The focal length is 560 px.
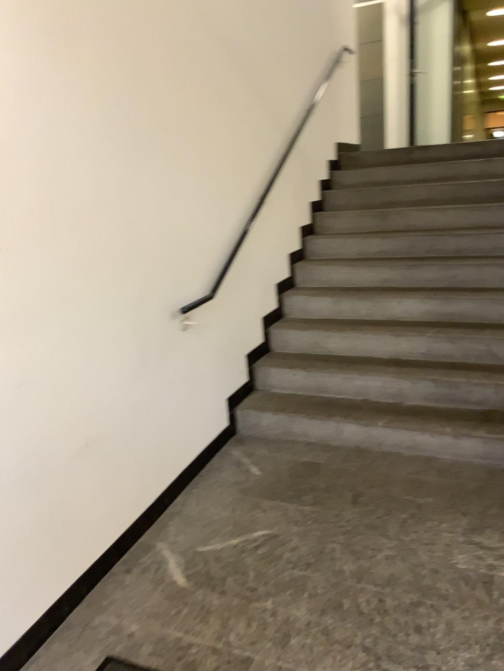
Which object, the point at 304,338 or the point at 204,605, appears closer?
the point at 204,605

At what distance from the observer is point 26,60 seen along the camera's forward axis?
169cm

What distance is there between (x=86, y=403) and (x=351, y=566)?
1.15 meters

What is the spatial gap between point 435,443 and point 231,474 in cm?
104

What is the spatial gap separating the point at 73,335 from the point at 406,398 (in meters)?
1.87

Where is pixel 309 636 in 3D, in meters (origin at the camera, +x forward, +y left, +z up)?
(1.77, -0.19, -0.99)

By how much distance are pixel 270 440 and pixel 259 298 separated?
932mm

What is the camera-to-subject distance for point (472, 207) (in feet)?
14.0

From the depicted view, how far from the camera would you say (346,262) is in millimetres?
4148

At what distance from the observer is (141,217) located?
229 cm

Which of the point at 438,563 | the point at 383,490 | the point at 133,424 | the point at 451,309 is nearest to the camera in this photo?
the point at 438,563

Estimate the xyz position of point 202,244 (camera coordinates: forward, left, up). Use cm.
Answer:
(280, 25, 43)

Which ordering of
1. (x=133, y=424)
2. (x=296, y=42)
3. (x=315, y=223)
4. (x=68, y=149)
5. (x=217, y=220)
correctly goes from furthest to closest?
(x=315, y=223)
(x=296, y=42)
(x=217, y=220)
(x=133, y=424)
(x=68, y=149)

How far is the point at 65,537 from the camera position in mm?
1930

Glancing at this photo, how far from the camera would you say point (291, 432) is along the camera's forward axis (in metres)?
3.05

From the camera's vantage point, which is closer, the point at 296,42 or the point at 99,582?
the point at 99,582

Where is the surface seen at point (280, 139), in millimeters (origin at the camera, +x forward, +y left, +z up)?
(3787, -205, 1293)

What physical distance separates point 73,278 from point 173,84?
3.63 feet

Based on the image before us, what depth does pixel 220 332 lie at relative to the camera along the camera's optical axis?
3.04 m

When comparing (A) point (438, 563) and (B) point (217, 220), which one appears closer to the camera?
(A) point (438, 563)

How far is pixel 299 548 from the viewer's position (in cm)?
220

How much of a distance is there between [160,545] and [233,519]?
34cm

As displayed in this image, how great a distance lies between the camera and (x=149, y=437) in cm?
241
